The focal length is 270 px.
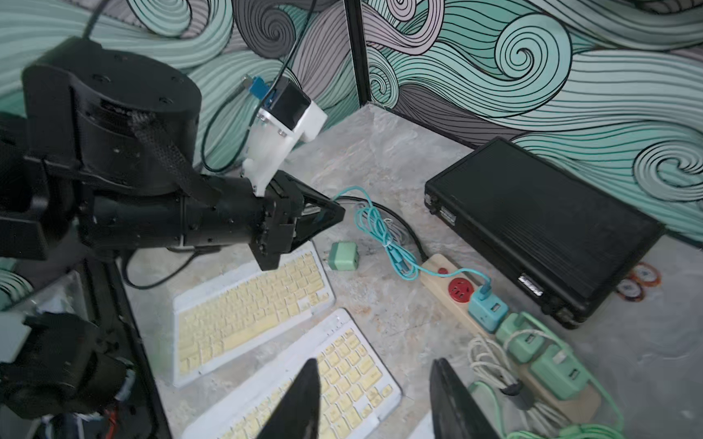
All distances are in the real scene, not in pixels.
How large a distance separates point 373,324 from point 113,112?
36.6 centimetres

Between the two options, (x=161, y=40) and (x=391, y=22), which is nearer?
(x=161, y=40)

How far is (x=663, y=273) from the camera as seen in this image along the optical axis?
1.297ft

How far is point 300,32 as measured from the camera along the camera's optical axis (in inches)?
26.30

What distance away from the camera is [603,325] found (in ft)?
1.196

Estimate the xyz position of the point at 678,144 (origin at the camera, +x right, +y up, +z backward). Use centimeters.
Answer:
(49.4, 10.5, -38.0)

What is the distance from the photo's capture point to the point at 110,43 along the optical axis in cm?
48.7

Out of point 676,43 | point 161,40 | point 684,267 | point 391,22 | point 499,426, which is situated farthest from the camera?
point 391,22

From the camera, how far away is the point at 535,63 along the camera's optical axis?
18.63 inches

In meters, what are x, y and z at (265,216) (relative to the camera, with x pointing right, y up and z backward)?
(-0.075, 0.003, -0.249)

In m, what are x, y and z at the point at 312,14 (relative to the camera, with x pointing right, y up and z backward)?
(-0.092, 0.458, -0.665)

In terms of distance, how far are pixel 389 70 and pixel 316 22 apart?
21.1cm

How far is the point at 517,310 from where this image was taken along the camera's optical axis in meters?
0.393

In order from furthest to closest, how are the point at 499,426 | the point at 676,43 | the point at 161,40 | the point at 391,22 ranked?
the point at 391,22 → the point at 161,40 → the point at 676,43 → the point at 499,426

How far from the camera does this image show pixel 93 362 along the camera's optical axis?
1.201 ft

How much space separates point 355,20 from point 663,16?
0.600 m

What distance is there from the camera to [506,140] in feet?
1.759

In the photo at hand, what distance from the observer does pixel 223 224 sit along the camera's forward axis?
0.233 metres

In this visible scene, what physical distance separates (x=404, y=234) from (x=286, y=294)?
0.229 metres

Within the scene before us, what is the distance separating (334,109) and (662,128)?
2.349 ft

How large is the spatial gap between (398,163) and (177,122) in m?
0.521

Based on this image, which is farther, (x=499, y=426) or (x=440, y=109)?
(x=440, y=109)

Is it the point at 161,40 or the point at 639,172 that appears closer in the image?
the point at 639,172
